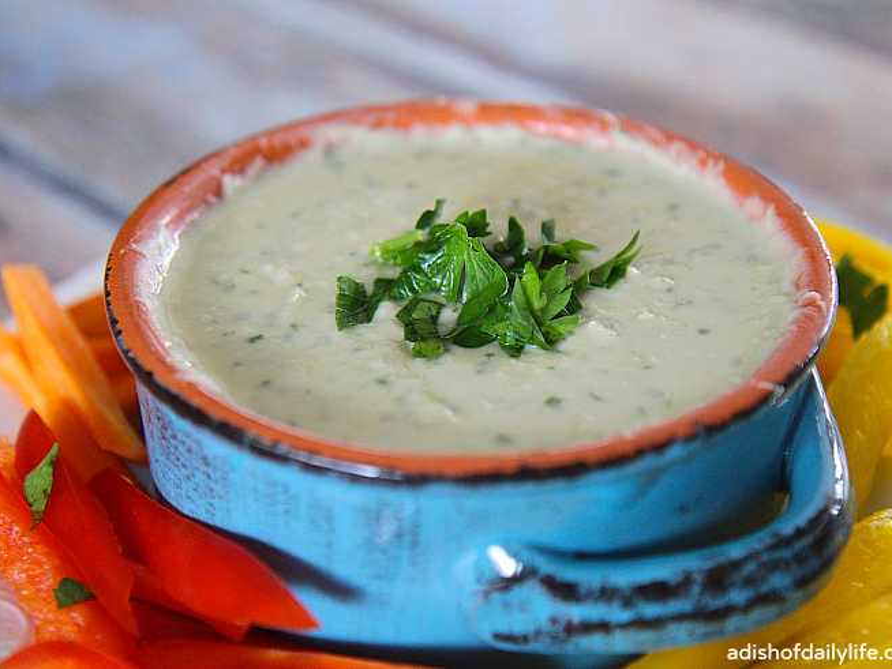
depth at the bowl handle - 21.4 cm
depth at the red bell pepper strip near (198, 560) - 23.4 cm
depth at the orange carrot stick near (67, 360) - 27.8 cm
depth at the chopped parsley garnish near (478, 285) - 25.2 cm
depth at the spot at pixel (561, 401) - 23.4 cm
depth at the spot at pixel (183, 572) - 23.4 cm
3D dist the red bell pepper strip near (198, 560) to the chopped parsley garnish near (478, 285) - 6.5 cm
